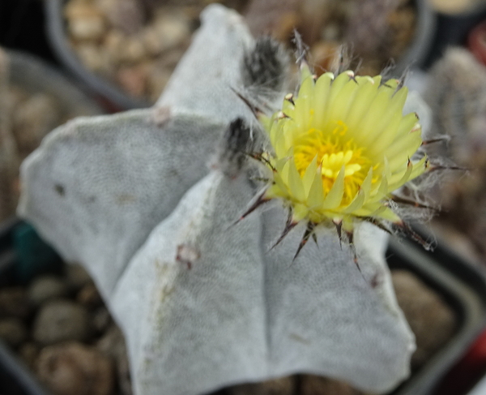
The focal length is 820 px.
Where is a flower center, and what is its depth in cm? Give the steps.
Position in the image: (332, 158)
Edges: (301, 134), (362, 181)
Size in the image = √((362 − 301)² + (181 − 134)²) = 77 px
Actual size ≈ 1.3 cm
Depth = focal length × actual size / size in the image = 820 × 1.3 / 77 = 13.8 cm
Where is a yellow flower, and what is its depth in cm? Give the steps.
Position in the image: (343, 149)
Edges: (292, 221), (399, 84)
Size in the image = √((399 − 292)² + (221 − 84)²) = 174 px
Actual size ≈ 2.9 cm
Depth = focal length × actual size / size in the image = 820 × 2.9 / 174 = 13.7 cm
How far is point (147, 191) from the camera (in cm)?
17.1
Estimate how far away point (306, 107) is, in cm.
13.8
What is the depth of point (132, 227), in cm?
17.7
